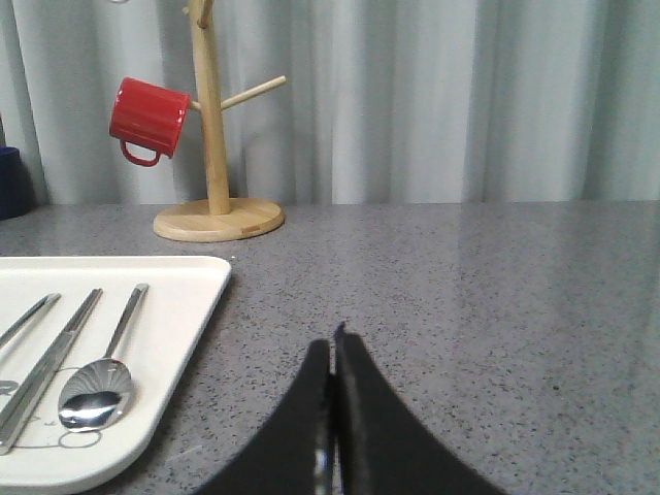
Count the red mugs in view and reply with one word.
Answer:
One
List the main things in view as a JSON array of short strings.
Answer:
["red mug", "wooden mug stand", "white tray", "metal utensils", "dark blue object", "speckled grey countertop", "corrugated grey wall", "black gripper"]
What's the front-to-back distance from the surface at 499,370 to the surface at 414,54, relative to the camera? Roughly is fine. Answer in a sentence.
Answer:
The surface at 414,54 is more remote from the camera than the surface at 499,370 by 13 in.
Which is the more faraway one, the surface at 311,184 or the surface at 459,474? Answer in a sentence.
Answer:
Between the surface at 311,184 and the surface at 459,474, the greater distance from the camera belongs to the surface at 311,184.
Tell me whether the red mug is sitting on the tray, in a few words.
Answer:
No, it isn't.
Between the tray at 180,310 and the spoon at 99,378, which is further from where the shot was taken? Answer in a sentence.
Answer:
Of the pair the spoon at 99,378 and the tray at 180,310, the one farther out is the tray.
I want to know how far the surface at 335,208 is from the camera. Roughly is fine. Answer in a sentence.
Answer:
Measured from the camera, the surface at 335,208 is 26 in away.
